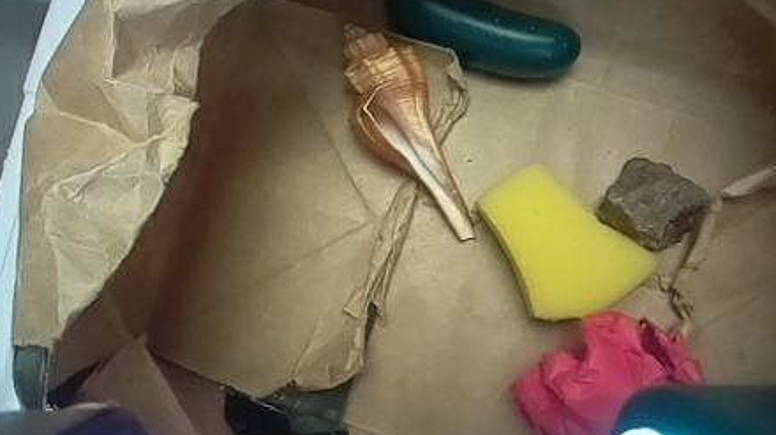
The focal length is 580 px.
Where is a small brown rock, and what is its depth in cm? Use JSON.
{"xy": [653, 203], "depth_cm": 18.6}
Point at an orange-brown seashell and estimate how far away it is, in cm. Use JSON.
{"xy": [402, 125], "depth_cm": 20.6}
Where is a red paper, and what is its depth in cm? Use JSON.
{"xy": [596, 377], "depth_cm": 16.9}
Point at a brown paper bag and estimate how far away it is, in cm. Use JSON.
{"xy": [298, 252], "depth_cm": 22.7}
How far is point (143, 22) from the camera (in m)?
0.127
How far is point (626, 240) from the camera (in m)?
0.187
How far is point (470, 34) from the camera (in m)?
0.208
